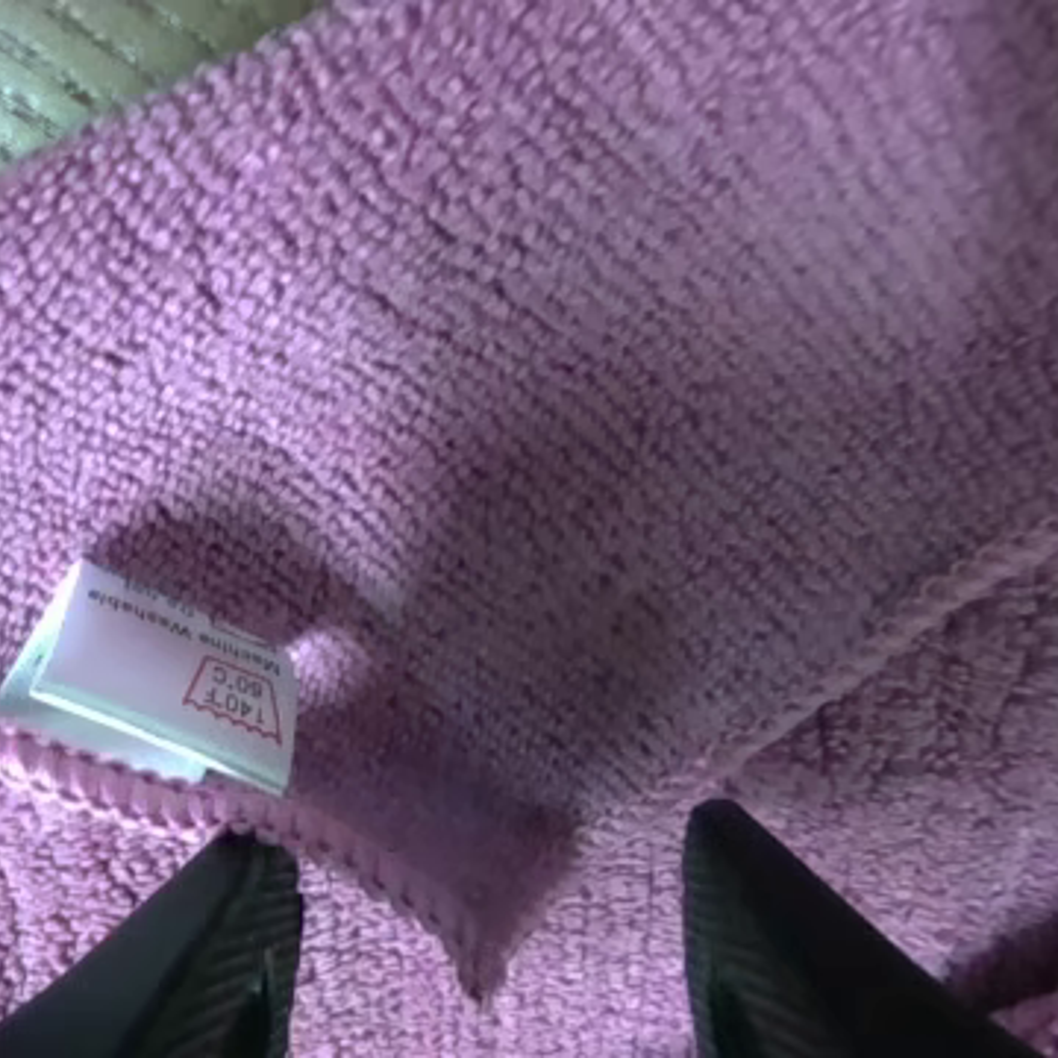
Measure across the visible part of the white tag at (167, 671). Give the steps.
Actual size ~ 1.5 cm
Endpoints: (132, 761), (193, 608)
Size in the image = sqrt((193 - 132)**2 + (761 - 608)**2) = 165 px
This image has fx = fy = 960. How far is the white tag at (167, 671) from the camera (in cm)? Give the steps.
Distance = focal length * actual size / size in the image = 960 * 1.5 / 165 = 8.7 cm
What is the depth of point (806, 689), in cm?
10.0
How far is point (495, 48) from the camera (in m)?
0.072
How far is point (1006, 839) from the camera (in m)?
0.112
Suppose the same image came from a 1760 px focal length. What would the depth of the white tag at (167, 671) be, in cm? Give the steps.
Distance = focal length * actual size / size in the image = 1760 * 1.5 / 165 = 16.0 cm
